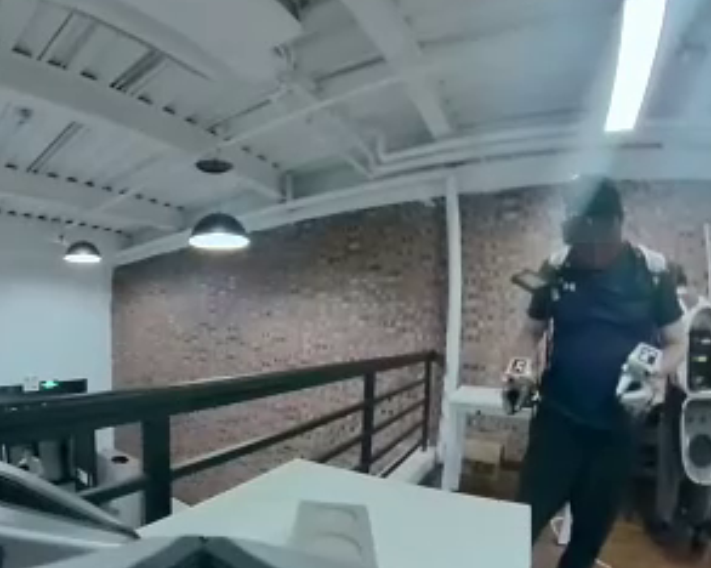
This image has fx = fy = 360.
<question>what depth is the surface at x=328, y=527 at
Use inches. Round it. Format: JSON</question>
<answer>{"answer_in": 19}</answer>
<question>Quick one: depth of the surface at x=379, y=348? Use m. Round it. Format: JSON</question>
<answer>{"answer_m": 3.53}</answer>
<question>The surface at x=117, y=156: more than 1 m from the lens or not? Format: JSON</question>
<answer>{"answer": true}</answer>
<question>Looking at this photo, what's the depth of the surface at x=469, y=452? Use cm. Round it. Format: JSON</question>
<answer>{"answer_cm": 283}</answer>
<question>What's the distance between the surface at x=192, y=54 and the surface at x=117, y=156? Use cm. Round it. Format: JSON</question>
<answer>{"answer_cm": 187}</answer>
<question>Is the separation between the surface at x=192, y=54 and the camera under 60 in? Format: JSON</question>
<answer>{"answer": false}</answer>
